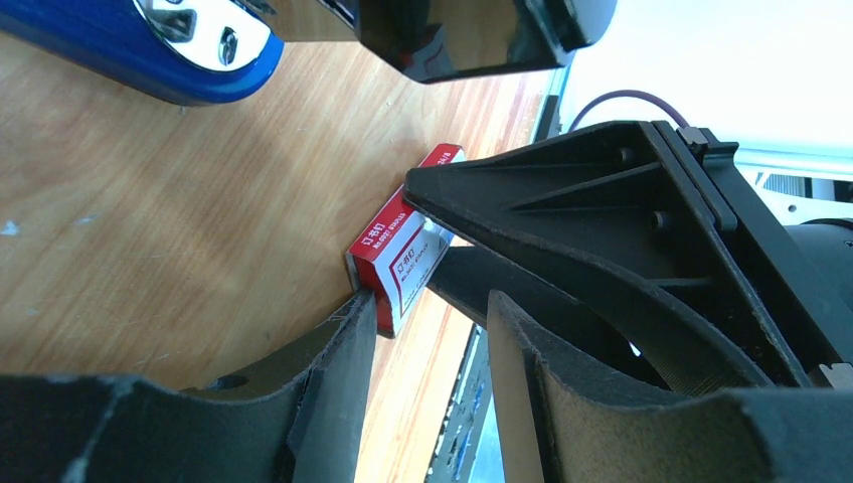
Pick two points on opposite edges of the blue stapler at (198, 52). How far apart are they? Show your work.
True size ~ 3.6 cm
Edge pixels: (54, 52), (281, 52)
Size in the image = 281 - 54 = 227 px
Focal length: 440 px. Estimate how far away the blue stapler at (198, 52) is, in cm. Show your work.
Distance = focal length * true size / size in the image = 440 * 3.6 / 227 = 7.0 cm
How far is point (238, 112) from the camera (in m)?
0.09
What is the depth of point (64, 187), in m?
0.06
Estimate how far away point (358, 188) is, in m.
0.14
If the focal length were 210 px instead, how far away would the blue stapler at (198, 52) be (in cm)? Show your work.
Distance = focal length * true size / size in the image = 210 * 3.6 / 227 = 3.3 cm
